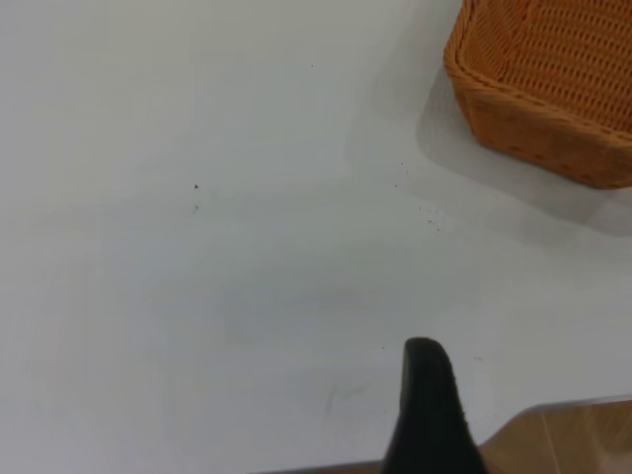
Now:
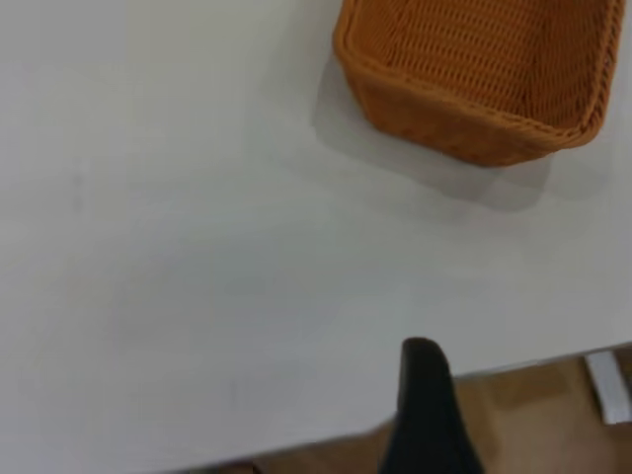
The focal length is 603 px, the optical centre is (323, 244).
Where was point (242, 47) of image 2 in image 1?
[354, 63]
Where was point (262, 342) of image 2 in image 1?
[353, 347]
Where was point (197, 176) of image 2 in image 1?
[303, 184]
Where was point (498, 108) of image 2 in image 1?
[615, 127]
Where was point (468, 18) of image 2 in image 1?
[587, 36]
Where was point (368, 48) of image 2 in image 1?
[480, 65]
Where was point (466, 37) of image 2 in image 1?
[584, 55]
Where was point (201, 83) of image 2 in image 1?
[313, 96]
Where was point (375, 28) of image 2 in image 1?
[488, 45]
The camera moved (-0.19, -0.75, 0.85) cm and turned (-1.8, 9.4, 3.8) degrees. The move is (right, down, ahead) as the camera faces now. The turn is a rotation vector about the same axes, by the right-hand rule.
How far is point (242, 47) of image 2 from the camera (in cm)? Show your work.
Match in image 1: (354, 63)
Lens distortion: small
Without the rotation = (354, 63) rotated by (1.8, -9.4, -3.8) degrees = (242, 42)
Shift in y = 42 - 47 = -5 px, too small to triangulate
Depth by eye ≈ 54.4 cm
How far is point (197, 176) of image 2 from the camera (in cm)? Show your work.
Match in image 1: (303, 184)
Lens distortion: small
Without the rotation = (303, 184) rotated by (1.8, -9.4, -3.8) degrees = (198, 168)
Shift in y = 168 - 176 = -8 px, too small to triangulate
Depth by eye ≈ 48.3 cm
